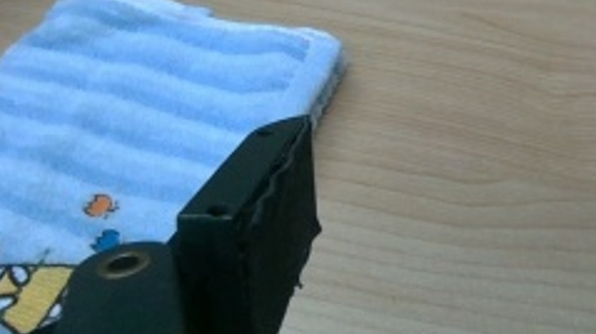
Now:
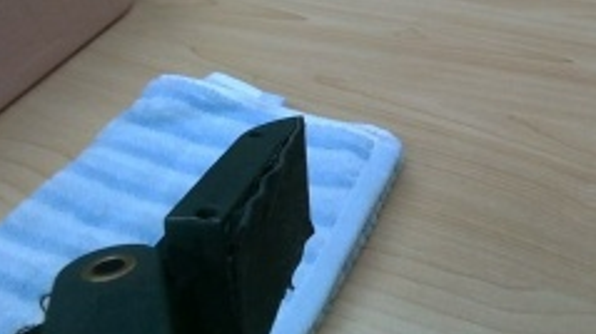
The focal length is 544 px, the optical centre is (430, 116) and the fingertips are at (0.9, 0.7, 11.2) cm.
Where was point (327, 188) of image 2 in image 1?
[257, 93]
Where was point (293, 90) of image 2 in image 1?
[223, 7]
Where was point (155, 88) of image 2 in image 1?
[60, 8]
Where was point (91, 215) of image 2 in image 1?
out of view
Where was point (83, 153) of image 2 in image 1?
out of view
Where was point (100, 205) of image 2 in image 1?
out of view
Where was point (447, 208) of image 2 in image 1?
[397, 108]
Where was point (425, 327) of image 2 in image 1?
[376, 230]
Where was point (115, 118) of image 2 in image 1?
[15, 43]
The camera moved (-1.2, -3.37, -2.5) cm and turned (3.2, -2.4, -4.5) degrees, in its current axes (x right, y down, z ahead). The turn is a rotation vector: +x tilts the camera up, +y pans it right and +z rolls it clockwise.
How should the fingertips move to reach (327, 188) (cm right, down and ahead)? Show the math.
Match in image 1: (257, 93)
Lens distortion: small
Corrected for the turn = (257, 93) rotated by (-3.2, 2.4, 4.5) degrees = (283, 111)
Shift in y = 111 - 188 = -77 px
Pixels from centre = 111 - 116 = -5 px
Depth = (focal length * move down - pixels from centre * move ahead) / shift = (544 * (-3.37) - (-5) * (-2.5)) / (-77) = (-1833.28 - 12.5) / (-77) = -1845.78 / (-77) = 24.0 cm
Right of the camera = (x - centre x) * depth / focal length = (327 - 430) * 24.0 / 544 = -4.5 cm
Down from the camera = (y - centre y) * depth / focal length = (188 - 116) * 24.0 / 544 = 3.2 cm
Offset = (right, down, depth) - fingertips = (-4.5, 3.2, 24.0) - (0.9, 0.7, 11.2) = (-5.4, 2.5, 12.8) cm
Between the fingers? no
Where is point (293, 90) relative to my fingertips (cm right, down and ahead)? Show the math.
Match in image 1: (223, 7)
Lens distortion: small
Corrected for the turn = (223, 7) rotated by (-3.2, 2.4, 4.5) degrees = (258, 25)
Shift in y = 25 - 90 = -65 px
Pixels from centre = 25 - 116 = -91 px
Depth = (focal length * move down - pixels from centre * move ahead) / shift = (544 * (-3.37) - (-91) * (-2.5)) / (-65) = (-1833.28 - 227.5) / (-65) = -2060.78 / (-65) = 31.7 cm
Right of the camera = (x - centre x) * depth / focal length = (293 - 430) * 31.7 / 544 = -8.0 cm
Down from the camera = (y - centre y) * depth / focal length = (90 - 116) * 31.7 / 544 = -1.5 cm
Offset = (right, down, depth) - fingertips = (-8.0, -1.5, 31.7) - (0.9, 0.7, 11.2) = (-8.9, -2.2, 20.5) cm
Between the fingers? no
